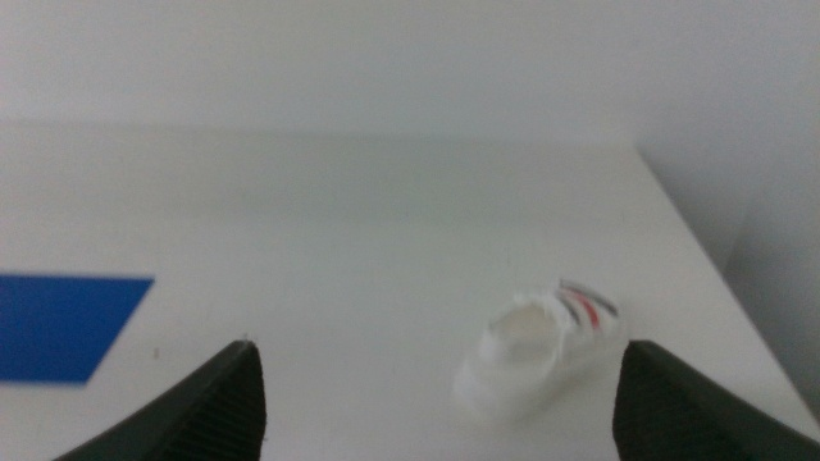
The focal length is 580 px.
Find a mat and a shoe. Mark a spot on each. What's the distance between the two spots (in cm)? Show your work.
Mat: at (64, 325), depth ≈ 35.7 cm
Shoe: at (541, 352), depth ≈ 29.9 cm
Offset in the image plane ≈ 27.9 cm
Depth offset = 35.7 - 29.9 = 5.8 cm
Distance = √(offset in the image plane² + depth offset²) = √(27.9² + 5.8²) = 28.5 cm
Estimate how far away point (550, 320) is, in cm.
29.9
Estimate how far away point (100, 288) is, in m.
0.390
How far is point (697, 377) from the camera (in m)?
0.099
